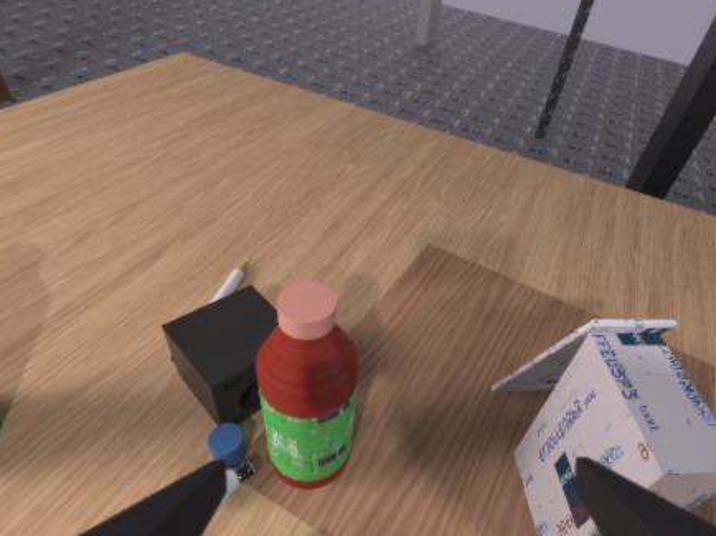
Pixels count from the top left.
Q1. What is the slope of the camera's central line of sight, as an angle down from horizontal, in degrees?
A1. 41

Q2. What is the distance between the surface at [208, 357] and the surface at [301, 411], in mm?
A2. 108

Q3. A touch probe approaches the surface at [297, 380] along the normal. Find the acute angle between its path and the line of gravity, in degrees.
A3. 63

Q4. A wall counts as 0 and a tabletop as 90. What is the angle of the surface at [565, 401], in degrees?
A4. 0

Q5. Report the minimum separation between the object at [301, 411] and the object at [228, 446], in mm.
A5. 16

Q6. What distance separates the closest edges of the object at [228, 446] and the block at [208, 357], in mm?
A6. 6

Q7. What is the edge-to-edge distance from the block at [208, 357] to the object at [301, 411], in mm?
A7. 25

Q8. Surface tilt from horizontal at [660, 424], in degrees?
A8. 0

